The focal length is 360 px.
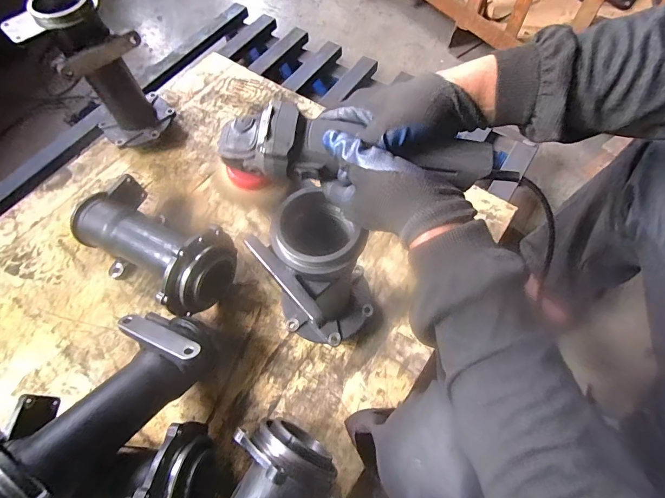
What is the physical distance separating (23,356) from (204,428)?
0.377m

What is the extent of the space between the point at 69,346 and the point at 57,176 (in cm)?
39.0

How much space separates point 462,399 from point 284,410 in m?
0.410

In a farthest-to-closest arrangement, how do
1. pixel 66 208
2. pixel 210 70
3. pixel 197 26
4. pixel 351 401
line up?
pixel 197 26
pixel 210 70
pixel 66 208
pixel 351 401

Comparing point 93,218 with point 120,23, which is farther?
point 120,23

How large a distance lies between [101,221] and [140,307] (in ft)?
0.560

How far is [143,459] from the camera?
0.491m

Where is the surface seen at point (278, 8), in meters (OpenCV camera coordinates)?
(-0.191, -0.853, 1.269)

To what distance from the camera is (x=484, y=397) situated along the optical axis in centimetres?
24.4

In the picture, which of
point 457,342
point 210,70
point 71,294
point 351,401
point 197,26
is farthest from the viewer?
point 197,26

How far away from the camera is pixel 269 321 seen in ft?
2.181

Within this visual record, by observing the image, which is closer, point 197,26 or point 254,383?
point 254,383

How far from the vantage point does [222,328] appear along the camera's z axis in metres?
0.651

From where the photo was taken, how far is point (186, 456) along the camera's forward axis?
0.478 metres

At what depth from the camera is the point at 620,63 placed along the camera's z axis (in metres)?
0.283

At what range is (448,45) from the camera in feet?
3.861

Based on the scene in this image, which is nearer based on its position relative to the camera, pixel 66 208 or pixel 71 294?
pixel 71 294

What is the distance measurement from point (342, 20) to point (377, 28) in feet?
0.397

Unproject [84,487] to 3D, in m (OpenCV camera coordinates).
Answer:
(-0.314, 0.302, 0.452)

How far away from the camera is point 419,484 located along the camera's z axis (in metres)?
0.275

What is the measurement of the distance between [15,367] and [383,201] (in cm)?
71.7

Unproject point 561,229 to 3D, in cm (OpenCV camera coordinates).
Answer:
(40.7, -3.5, 63.5)

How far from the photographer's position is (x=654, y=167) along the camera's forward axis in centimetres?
42.5
